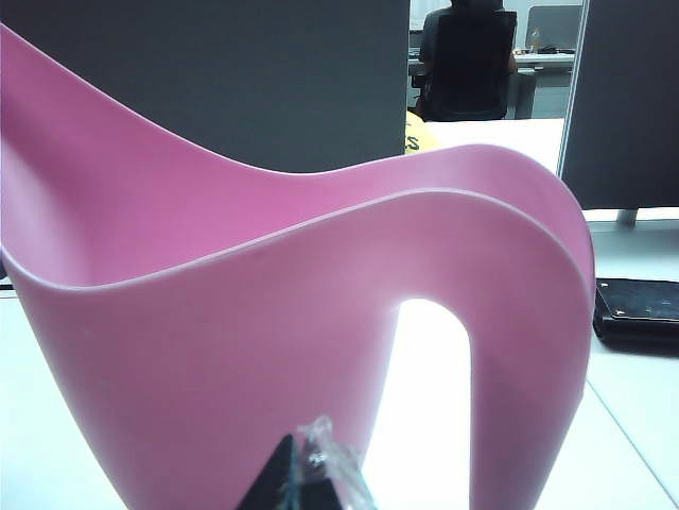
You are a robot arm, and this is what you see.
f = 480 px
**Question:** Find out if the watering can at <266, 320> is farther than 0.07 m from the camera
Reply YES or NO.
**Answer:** YES.

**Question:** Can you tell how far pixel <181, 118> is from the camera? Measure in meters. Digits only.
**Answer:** 0.571

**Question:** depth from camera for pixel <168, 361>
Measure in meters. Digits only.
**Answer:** 0.141

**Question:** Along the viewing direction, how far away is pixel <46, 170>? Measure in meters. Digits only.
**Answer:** 0.222

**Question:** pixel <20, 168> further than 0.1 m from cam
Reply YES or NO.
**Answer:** YES.

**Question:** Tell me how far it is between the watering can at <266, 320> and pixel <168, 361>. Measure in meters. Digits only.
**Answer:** 0.033

